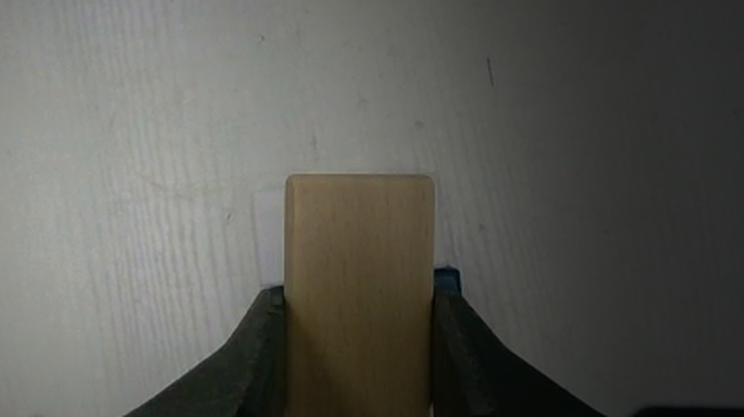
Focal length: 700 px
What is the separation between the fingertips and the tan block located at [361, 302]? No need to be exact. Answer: 14 mm
